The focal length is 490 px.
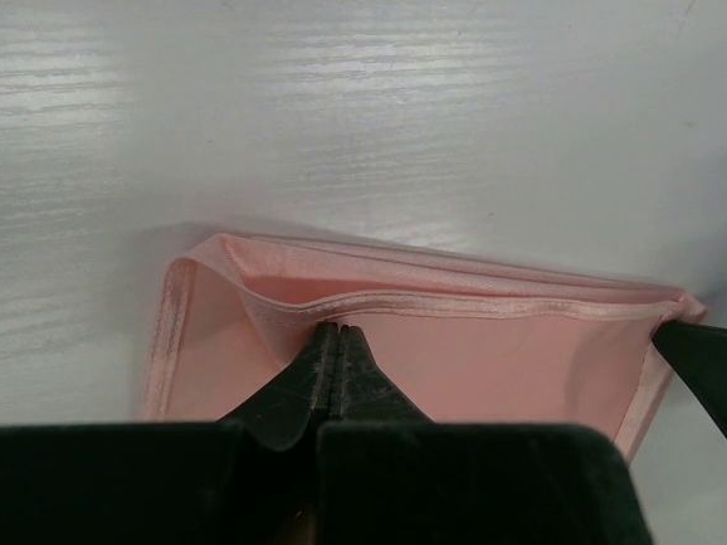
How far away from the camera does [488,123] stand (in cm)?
17.1

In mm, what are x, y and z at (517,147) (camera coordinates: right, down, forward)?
(56, -45, 179)

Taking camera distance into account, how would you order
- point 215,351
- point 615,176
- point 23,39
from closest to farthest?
point 23,39
point 215,351
point 615,176

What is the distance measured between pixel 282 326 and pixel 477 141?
0.304ft

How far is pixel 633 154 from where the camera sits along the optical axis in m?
0.198

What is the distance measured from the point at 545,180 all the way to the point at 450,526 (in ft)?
0.586

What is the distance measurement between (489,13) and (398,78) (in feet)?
0.120

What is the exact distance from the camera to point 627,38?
177 millimetres

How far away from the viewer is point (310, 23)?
5.49 inches

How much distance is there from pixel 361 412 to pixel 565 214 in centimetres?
15.0

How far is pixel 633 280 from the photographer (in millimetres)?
227

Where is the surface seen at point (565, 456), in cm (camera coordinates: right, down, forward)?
(1.3, 1.2, 3.2)

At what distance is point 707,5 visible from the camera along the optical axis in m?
0.183

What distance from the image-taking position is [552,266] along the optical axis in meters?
0.206

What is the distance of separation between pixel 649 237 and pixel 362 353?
0.169 metres

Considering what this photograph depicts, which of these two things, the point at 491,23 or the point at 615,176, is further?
the point at 615,176

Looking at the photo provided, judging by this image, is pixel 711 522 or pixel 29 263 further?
pixel 711 522

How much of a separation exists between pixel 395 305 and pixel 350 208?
39 millimetres

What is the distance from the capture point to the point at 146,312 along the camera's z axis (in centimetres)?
15.4

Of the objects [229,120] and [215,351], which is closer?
[229,120]

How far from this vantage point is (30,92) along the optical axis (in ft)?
0.404

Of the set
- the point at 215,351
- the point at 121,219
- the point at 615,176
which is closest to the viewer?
the point at 121,219

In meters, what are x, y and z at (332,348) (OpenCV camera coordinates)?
(-0.008, 0.019, 0.120)
